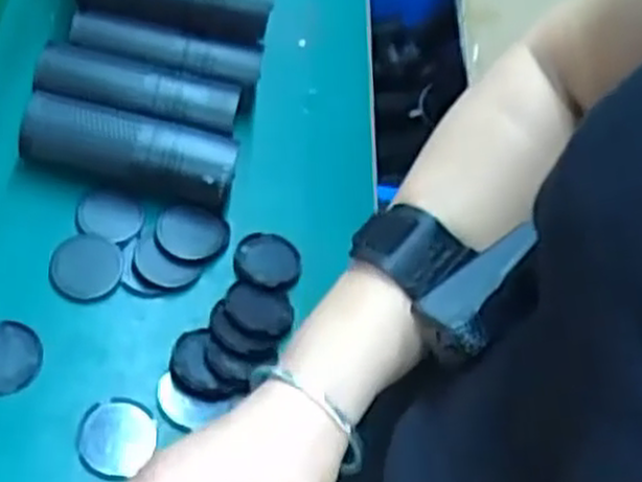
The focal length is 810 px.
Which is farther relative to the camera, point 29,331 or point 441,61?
point 441,61

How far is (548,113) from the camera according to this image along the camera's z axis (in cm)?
37.4

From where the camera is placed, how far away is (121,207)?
1.953 ft

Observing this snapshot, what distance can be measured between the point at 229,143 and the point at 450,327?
0.325m

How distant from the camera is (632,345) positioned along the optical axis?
0.202 m

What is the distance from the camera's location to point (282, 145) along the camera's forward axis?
73.1cm

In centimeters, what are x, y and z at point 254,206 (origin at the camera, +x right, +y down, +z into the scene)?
(-6.1, -3.2, 72.8)

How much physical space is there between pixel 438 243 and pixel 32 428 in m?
0.291

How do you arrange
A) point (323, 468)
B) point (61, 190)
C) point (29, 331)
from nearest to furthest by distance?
point (323, 468), point (29, 331), point (61, 190)

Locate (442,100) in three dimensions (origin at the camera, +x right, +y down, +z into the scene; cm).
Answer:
(22.6, -26.5, 153.2)

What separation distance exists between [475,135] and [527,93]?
3.0cm

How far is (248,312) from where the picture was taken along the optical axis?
0.573 meters

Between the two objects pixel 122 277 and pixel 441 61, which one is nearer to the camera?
pixel 122 277

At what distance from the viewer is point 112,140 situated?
1.952 feet

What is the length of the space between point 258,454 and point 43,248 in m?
0.310

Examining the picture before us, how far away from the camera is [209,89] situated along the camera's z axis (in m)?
0.637

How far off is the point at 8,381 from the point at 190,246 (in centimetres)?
15.8

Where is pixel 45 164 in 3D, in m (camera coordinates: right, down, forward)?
(-0.211, -0.058, 0.598)

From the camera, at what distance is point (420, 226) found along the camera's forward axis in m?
0.367

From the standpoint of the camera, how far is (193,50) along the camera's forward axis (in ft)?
2.156

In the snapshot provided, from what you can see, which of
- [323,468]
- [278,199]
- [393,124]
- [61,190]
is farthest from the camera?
[393,124]

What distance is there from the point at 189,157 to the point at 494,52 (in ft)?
1.794

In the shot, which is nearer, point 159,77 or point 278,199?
point 159,77
